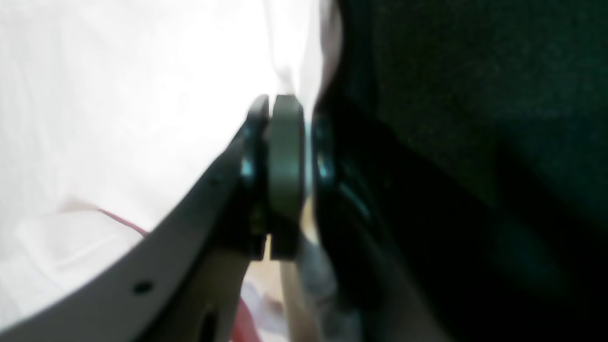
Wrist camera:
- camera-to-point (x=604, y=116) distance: 3.3 inches.
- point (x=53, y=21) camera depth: 6.9 inches.
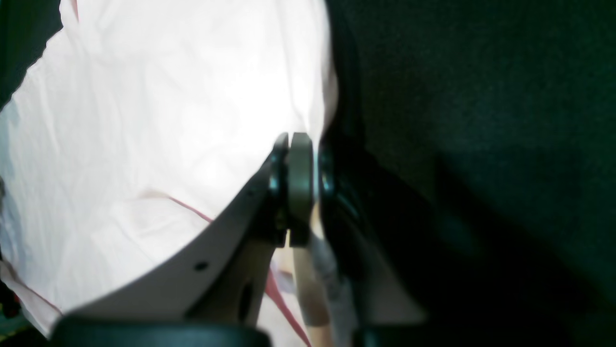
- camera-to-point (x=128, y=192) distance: 8.4 inches.
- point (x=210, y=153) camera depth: 6.4 inches.
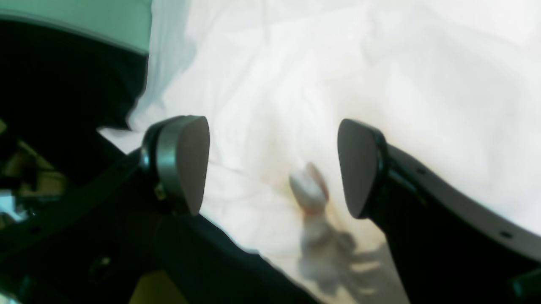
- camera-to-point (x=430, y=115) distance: 6.3 inches.
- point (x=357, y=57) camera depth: 7.6 inches.
